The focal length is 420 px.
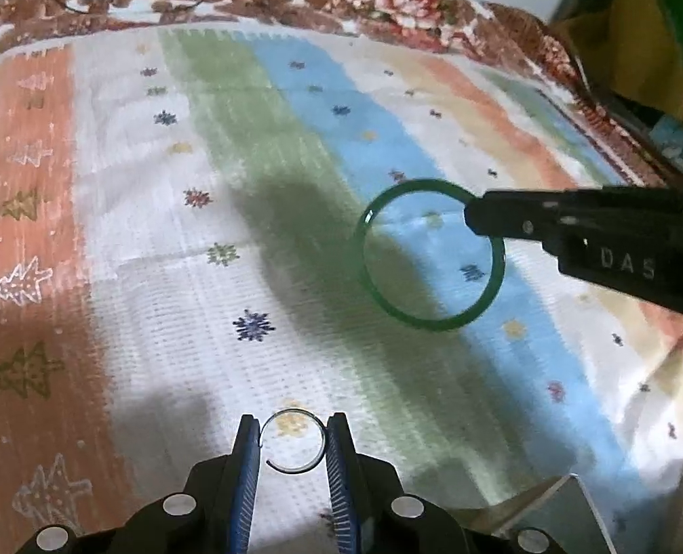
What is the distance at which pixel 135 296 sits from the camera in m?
0.223

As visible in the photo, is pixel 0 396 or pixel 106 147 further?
pixel 106 147

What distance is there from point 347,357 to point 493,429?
10.9 centimetres

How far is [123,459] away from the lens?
164 millimetres

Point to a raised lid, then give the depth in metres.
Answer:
[576,530], 0.156 metres

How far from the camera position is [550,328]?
32.8 cm

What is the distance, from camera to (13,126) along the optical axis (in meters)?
0.280

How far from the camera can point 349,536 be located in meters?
0.071

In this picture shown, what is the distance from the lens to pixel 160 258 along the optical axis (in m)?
0.246

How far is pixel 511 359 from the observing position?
29.0 cm

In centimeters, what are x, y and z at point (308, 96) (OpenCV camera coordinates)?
(-3.2, -20.7, 44.4)

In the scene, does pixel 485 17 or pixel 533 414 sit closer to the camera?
pixel 533 414

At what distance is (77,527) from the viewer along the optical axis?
0.436 feet

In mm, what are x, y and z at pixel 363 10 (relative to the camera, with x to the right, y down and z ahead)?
(64, -578, 768)

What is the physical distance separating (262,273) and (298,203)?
0.263ft

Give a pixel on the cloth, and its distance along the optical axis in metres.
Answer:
(148,233), 0.256 metres

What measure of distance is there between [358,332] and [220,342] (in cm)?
8.6

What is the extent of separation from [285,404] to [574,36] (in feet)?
5.031

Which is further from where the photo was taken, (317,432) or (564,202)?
(317,432)
